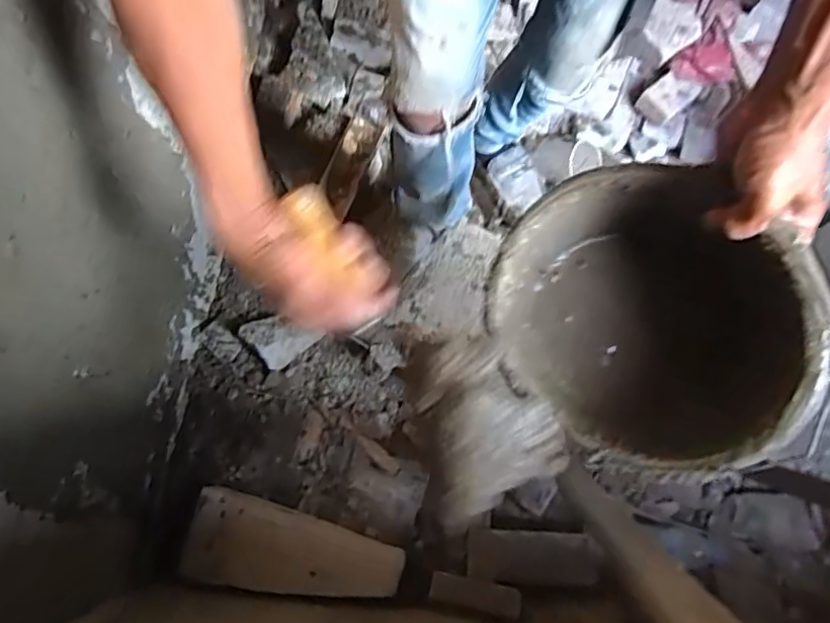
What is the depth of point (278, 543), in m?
0.881
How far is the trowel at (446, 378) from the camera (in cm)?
42.7
